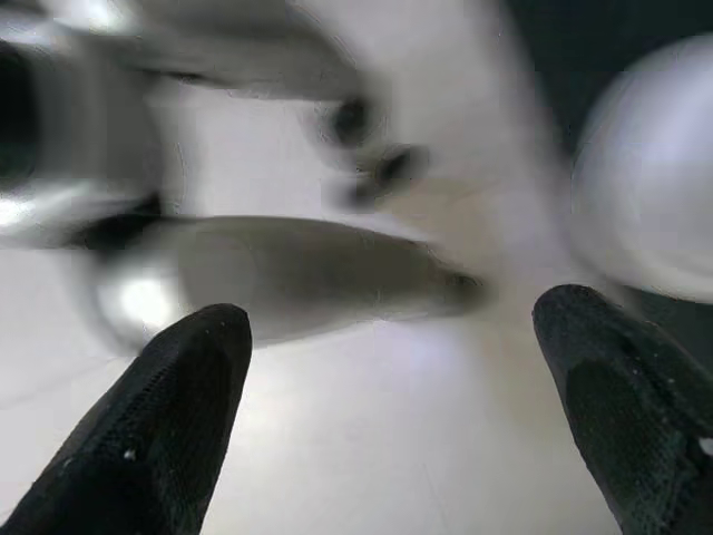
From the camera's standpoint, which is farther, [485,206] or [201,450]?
[485,206]

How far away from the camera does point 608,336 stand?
7.2cm

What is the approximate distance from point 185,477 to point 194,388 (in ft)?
0.044

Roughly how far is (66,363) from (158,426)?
3.197 ft

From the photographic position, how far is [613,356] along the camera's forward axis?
0.071m

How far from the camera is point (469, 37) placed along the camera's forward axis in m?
0.841

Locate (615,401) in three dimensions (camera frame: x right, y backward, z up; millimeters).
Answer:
(41, -71, -22)

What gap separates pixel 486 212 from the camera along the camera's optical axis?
833mm

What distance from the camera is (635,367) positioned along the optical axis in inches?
2.63

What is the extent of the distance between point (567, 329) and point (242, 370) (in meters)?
0.066

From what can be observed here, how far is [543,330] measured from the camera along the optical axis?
9.5cm

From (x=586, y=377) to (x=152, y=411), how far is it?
0.071m

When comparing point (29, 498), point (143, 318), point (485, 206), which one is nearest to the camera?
point (29, 498)

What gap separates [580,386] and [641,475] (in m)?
0.018

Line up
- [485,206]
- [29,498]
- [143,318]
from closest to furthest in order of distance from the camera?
1. [29,498]
2. [143,318]
3. [485,206]

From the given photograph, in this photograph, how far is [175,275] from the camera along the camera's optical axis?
0.701 ft

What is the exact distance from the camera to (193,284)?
8.38 inches

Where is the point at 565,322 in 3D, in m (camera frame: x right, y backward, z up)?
(0.040, -0.085, -0.012)

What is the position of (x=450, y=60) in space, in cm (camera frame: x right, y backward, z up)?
(17.9, -85.0, 37.8)

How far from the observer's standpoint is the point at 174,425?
2.64 inches

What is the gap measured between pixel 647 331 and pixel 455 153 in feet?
2.690

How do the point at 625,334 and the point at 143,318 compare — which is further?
the point at 143,318

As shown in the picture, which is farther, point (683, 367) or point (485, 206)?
point (485, 206)
